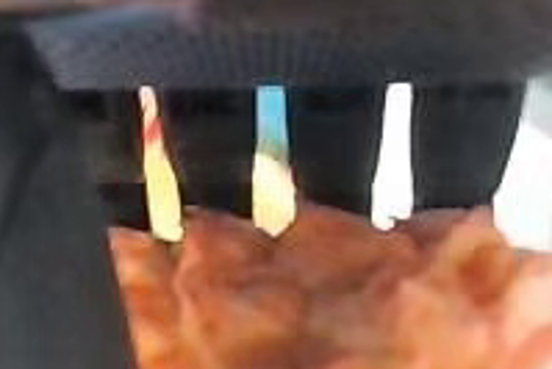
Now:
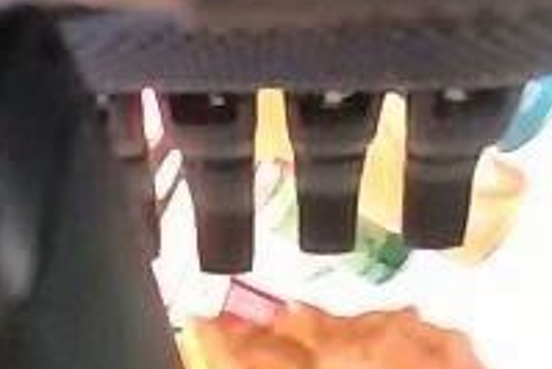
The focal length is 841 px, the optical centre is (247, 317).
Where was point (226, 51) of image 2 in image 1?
on the gripper
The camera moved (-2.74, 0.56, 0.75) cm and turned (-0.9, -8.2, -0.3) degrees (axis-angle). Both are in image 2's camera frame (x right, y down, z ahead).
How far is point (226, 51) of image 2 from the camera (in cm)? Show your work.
Match in image 1: it moves with the camera, so can't triangulate
Estimated depth: about 6.5 cm
